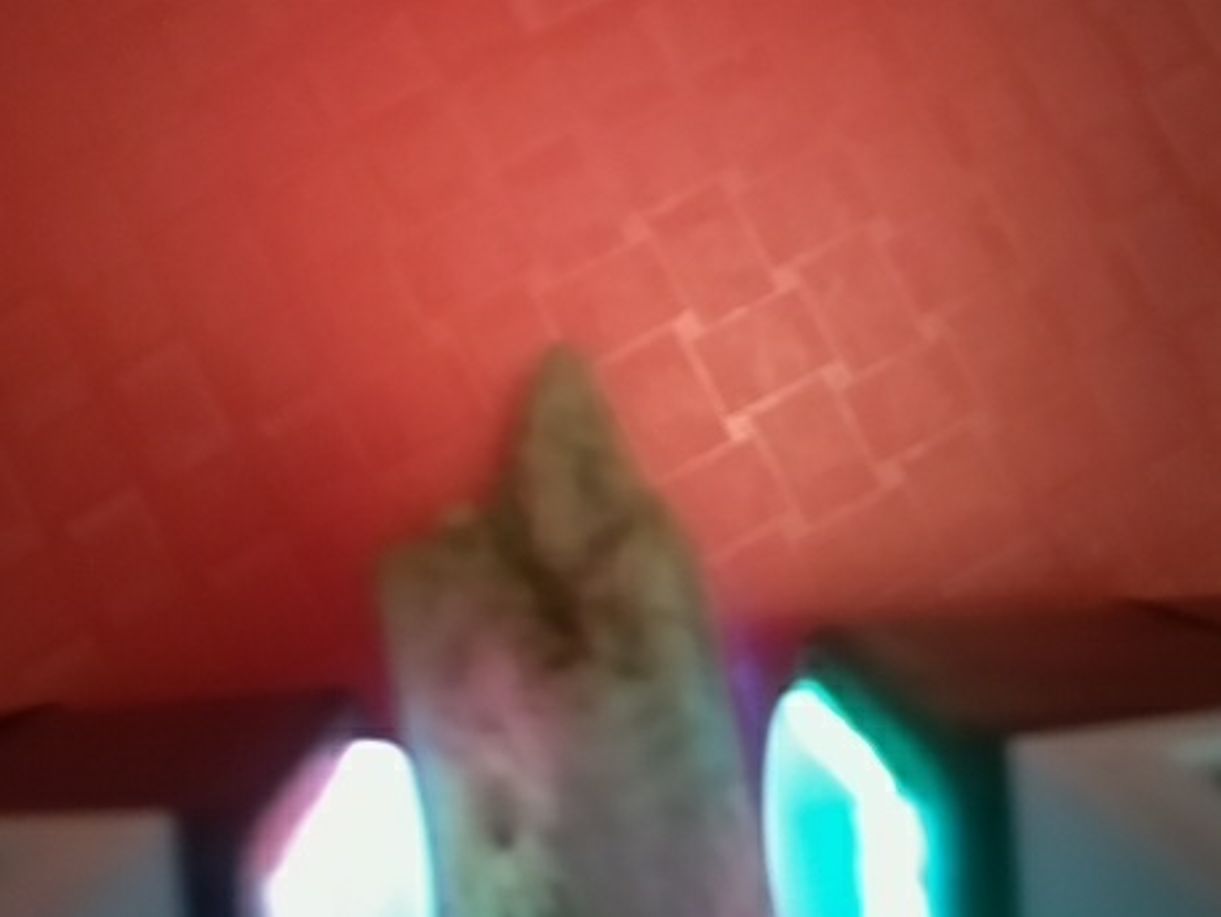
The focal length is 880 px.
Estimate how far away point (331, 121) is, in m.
0.061
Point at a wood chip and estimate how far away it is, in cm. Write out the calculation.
Position in the image: (569, 723)
Edge pixels: (406, 743), (731, 702)
Apparent size = sqrt((731 - 406)^2 + (743 - 702)^2) = 328 px
True size ≈ 2.3 cm
Distance from the camera = focal length * true size / apparent size = 880 * 2.3 / 328 = 6.2 cm
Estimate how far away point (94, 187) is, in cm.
6.1
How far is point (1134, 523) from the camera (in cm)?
6.2
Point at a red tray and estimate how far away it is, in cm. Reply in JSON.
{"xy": [894, 134], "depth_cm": 6.1}
